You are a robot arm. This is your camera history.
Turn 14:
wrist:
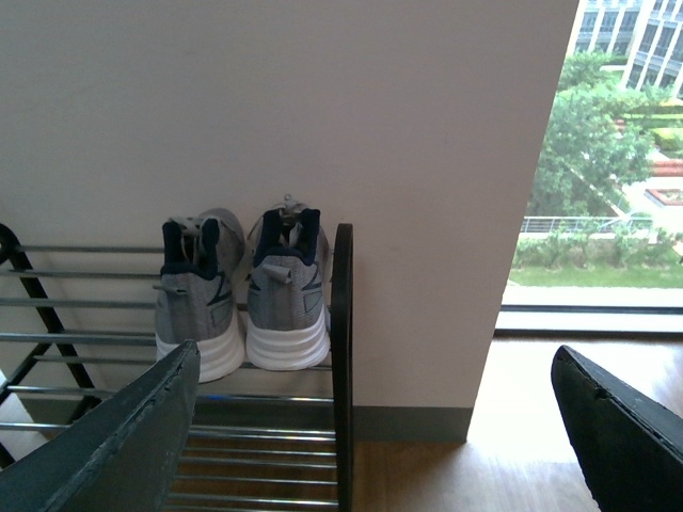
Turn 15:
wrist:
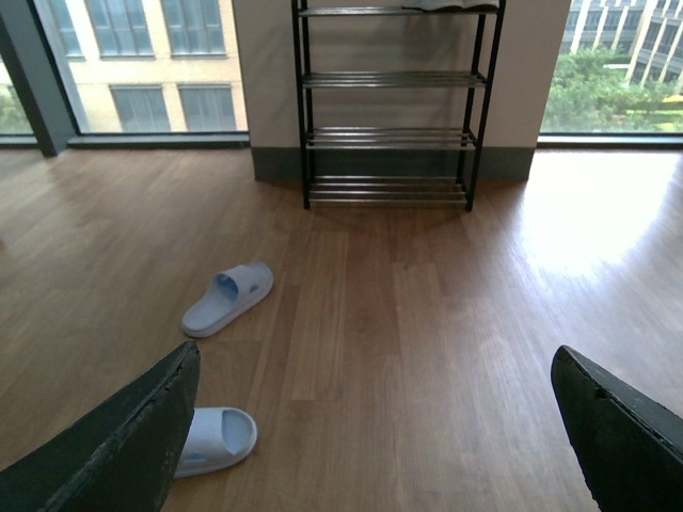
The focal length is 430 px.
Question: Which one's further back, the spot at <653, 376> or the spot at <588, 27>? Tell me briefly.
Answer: Looks like the spot at <588, 27>.

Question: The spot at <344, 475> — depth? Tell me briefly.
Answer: About 60.3 cm from the camera.

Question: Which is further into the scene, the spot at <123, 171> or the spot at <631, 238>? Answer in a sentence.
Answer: The farther one is the spot at <123, 171>.

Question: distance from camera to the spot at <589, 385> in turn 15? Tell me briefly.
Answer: 8.5 cm from the camera.

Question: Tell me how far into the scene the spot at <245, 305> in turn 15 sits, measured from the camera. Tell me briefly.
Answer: Close to 89.2 cm.

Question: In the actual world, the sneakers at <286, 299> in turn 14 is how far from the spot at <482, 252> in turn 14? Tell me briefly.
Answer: Roughly 37.1 cm in a straight line.

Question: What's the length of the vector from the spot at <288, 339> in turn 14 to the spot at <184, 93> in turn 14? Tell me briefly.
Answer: Somewhere around 33.0 cm.

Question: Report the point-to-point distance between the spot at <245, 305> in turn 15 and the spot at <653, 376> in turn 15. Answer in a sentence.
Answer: My estimate is 77.1 cm.

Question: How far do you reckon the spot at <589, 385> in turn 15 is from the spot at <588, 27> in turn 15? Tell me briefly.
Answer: Looks like 203.8 cm.

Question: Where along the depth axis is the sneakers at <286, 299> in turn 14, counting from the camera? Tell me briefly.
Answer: 36.6 cm.

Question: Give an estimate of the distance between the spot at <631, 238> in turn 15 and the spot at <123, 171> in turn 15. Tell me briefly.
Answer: Just about 171.3 cm.

